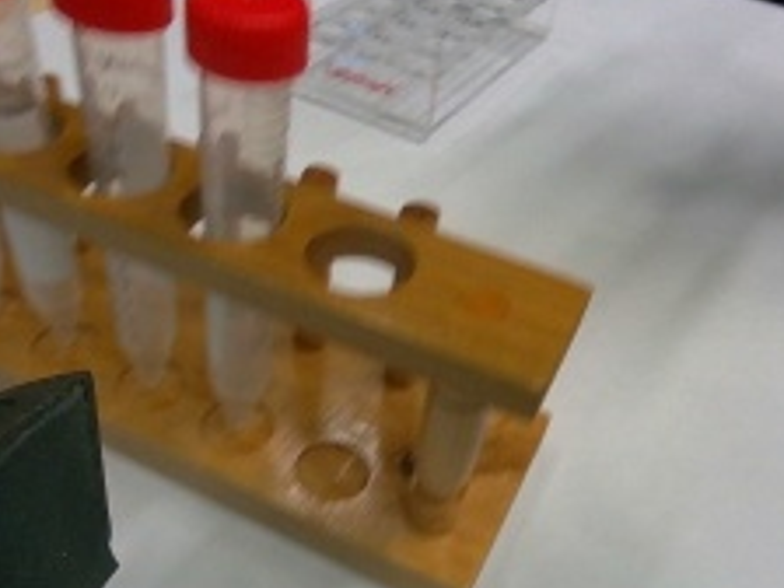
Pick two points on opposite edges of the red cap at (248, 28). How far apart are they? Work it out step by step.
Real size ≈ 2.0 cm
Edges: (187, 28), (309, 28)
Size in pixels = 309 - 187 = 122 px
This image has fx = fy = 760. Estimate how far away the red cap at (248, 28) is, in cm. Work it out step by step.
Distance = focal length · real size / size in pixels = 760 · 2.0 / 122 = 12.5 cm
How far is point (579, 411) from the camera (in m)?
0.248
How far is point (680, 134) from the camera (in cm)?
38.7
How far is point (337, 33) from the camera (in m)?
0.355
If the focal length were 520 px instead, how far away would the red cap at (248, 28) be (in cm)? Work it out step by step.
Distance = focal length · real size / size in pixels = 520 · 2.0 / 122 = 8.5 cm
